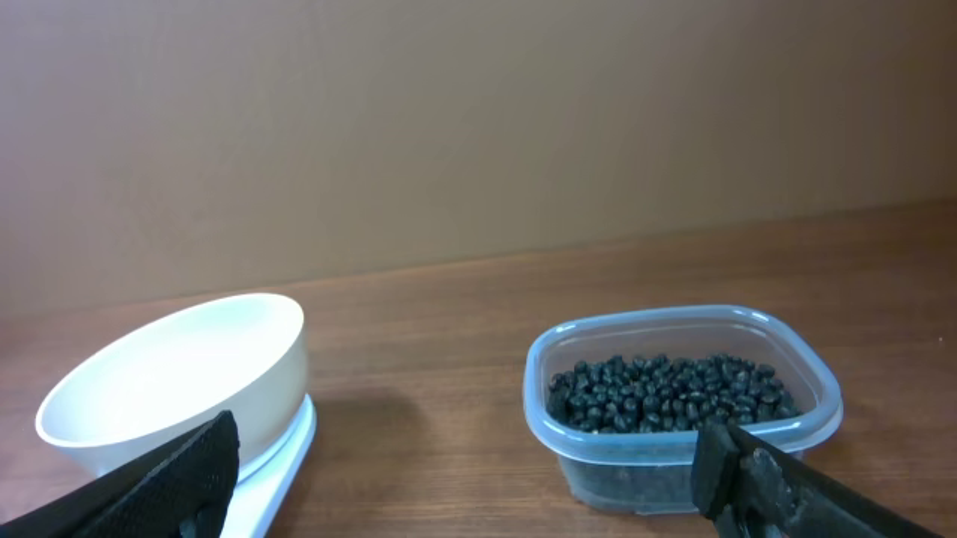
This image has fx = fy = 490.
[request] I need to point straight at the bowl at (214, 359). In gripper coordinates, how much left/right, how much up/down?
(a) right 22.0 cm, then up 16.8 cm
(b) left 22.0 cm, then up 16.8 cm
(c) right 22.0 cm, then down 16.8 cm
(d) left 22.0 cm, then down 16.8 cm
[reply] (d) left 22.0 cm, then down 16.8 cm
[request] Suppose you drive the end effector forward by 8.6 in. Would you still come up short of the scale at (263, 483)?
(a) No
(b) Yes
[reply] (a) No
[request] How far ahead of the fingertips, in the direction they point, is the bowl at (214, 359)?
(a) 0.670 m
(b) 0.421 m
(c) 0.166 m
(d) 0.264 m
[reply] (d) 0.264 m
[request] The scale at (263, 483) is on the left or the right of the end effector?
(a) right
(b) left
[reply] (b) left
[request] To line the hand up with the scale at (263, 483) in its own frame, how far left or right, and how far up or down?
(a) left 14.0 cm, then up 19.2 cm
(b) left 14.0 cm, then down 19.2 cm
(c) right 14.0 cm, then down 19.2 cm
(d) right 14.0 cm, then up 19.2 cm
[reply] (b) left 14.0 cm, then down 19.2 cm
